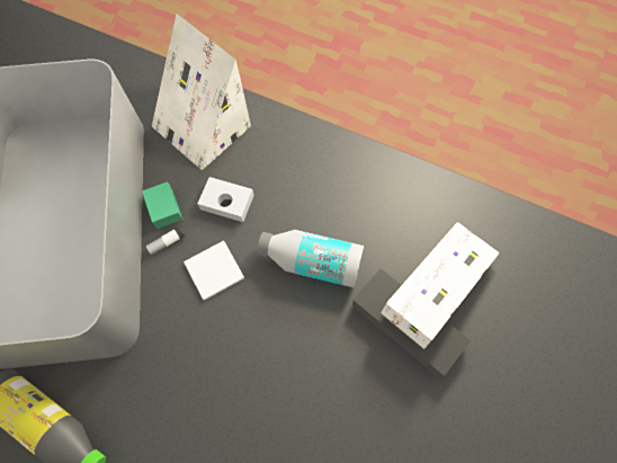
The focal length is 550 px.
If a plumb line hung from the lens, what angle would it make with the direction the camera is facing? Approximately 22°
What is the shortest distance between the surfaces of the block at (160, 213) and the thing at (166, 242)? Approximately 1.2 centimetres
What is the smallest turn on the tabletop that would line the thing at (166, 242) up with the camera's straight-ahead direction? Approximately 61°
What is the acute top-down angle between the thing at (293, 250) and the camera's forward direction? Approximately 71°
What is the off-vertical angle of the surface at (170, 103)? Approximately 33°
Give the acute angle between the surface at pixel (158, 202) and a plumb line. Approximately 90°
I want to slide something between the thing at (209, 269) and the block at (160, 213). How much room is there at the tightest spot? Approximately 5.9 centimetres
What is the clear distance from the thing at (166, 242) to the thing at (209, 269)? Approximately 3.2 centimetres
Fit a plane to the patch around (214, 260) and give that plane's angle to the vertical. Approximately 90°
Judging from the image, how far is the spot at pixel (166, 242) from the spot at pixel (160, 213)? Approximately 3.9 centimetres
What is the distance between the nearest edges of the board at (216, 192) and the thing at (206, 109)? Approximately 2.6 centimetres
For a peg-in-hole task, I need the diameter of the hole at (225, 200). Approximately 2.1 centimetres
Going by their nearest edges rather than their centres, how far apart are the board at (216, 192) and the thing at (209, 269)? Approximately 3.5 centimetres
